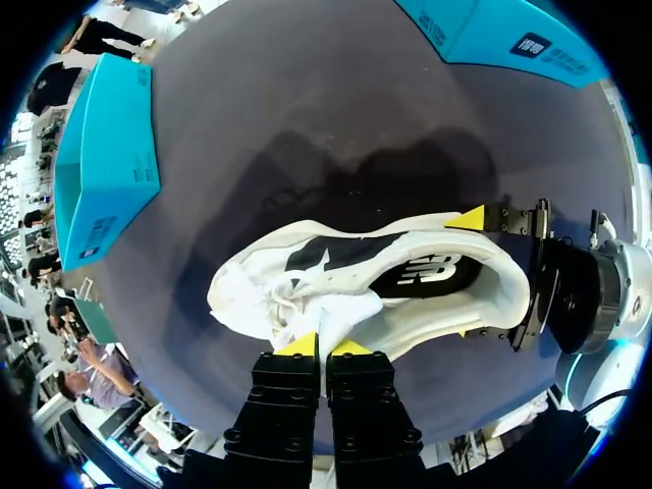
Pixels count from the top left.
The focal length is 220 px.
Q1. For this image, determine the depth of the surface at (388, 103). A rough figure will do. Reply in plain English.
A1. Approximately 17 cm.

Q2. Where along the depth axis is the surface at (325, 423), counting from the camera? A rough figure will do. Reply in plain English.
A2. 29 cm or so.

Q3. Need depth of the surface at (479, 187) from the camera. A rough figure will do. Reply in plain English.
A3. It's about 18 cm away.

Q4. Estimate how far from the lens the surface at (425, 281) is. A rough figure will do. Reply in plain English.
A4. Depth: 18 cm.

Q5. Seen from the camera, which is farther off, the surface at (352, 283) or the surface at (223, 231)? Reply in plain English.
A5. The surface at (223, 231) is the farther one.

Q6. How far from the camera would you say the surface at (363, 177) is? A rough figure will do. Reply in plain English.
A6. Approximately 20 cm.

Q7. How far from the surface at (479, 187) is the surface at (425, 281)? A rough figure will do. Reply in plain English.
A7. The distance is about 12 cm.

